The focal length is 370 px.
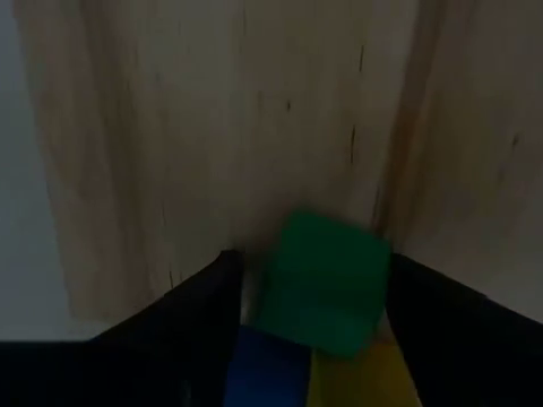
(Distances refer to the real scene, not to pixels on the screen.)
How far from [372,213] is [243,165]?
0.037 metres

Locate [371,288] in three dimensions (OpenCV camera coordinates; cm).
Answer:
(2.5, 2.1, 8.9)

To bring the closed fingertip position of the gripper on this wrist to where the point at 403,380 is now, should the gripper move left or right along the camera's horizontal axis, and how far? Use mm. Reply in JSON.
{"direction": "right", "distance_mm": 21}

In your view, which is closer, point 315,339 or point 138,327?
point 138,327

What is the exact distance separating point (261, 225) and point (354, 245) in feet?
0.086

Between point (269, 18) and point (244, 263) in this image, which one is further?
point (244, 263)

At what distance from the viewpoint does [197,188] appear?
0.098 metres

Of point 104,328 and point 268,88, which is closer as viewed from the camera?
point 268,88

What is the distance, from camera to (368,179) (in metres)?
0.094

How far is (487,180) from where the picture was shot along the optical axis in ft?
0.304

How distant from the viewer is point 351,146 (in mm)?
91

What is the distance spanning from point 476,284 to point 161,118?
0.327ft

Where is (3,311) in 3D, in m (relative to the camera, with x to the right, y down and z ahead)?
(-0.084, 0.034, 0.117)

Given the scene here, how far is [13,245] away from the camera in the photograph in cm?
10.7

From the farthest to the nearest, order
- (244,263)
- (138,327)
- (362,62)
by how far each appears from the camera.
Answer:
1. (244,263)
2. (362,62)
3. (138,327)

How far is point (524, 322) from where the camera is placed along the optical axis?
0.063 meters

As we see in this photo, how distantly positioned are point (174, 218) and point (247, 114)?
0.035 metres

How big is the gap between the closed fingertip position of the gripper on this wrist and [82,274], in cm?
7.0

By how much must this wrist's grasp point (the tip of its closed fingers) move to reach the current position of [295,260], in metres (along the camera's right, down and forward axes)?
(-0.008, -0.007, -0.021)

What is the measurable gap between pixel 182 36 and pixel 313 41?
1.16 inches

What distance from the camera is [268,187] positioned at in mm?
97

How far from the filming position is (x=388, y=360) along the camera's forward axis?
9.9 cm

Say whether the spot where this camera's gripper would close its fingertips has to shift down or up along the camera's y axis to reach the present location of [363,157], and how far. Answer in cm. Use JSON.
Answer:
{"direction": "up", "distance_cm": 3.2}

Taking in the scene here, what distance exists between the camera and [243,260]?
104mm

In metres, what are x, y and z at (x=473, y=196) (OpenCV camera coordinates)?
(0.053, -0.002, 0.095)

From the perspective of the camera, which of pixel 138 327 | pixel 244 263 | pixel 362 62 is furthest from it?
pixel 244 263

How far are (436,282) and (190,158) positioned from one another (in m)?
0.066
